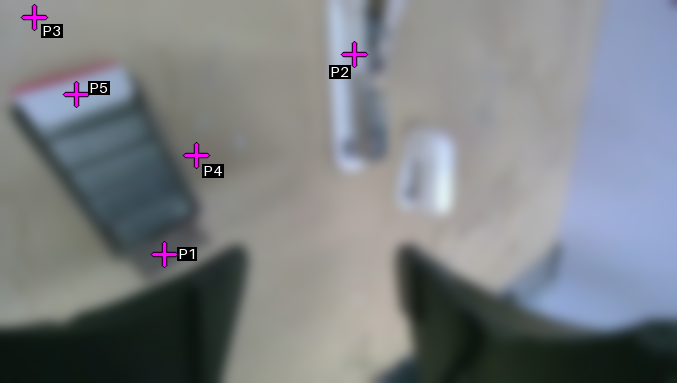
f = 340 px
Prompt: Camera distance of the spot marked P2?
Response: From where the picture was taken, the spot marked P2 is about 19.5 cm away.

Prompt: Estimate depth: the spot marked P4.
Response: Seen from the camera, the spot marked P4 lies at a depth of 16.9 cm.

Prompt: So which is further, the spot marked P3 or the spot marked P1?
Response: Seen from the camera, of the spot marked P3 and the spot marked P1 the further one is the spot marked P1.

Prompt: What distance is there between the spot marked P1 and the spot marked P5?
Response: Between the spot marked P1 and the spot marked P5, the distance is 7.8 cm.

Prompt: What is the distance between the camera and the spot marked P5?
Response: The range from the camera to the spot marked P5 is 12.0 cm.

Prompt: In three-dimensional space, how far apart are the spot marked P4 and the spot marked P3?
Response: The distance separating the spot marked P4 and the spot marked P3 is roughly 7.5 cm.

